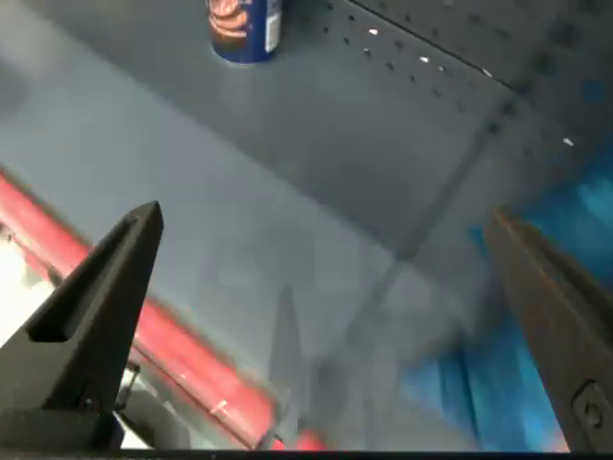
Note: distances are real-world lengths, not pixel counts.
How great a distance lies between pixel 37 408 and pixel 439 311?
291mm

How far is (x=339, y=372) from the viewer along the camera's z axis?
28.5cm

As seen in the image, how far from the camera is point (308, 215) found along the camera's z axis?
338mm

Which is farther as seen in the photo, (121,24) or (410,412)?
(121,24)

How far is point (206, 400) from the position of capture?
279mm

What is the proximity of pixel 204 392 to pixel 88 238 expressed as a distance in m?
0.14

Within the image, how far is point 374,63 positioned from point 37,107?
1.021 ft

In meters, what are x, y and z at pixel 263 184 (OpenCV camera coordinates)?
(-0.036, -0.038, 0.346)

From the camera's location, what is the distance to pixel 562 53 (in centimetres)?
33.2

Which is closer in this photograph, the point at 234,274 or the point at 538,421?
the point at 538,421

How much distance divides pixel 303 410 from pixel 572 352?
8.58 inches

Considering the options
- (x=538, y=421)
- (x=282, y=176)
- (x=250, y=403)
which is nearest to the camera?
(x=538, y=421)

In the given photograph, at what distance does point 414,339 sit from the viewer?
302 mm

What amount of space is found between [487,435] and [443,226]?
0.16m

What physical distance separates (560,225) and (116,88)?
36.5 cm

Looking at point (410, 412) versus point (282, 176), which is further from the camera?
point (282, 176)

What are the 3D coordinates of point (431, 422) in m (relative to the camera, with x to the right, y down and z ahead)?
(0.082, 0.127, 0.278)

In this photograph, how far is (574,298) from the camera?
88 mm

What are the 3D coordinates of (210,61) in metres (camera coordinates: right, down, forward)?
(-0.093, -0.161, 0.397)

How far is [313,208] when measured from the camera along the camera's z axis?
1.120 feet

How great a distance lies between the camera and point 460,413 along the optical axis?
0.26 m

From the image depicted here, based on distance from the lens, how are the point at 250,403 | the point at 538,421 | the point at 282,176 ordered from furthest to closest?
the point at 282,176 > the point at 250,403 > the point at 538,421

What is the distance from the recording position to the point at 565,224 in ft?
0.88
